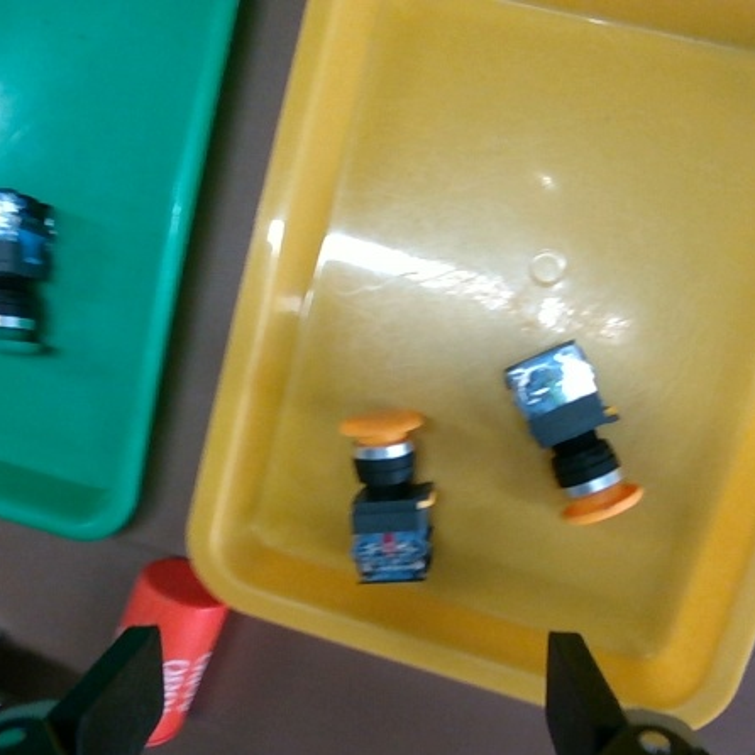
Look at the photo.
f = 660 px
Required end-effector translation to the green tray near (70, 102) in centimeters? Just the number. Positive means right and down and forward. [-15.6, -19.4, +19.0]
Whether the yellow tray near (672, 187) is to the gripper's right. yes
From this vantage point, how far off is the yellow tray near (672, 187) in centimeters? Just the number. 29.7
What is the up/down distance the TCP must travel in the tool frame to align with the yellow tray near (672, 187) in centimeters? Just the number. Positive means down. -14.5
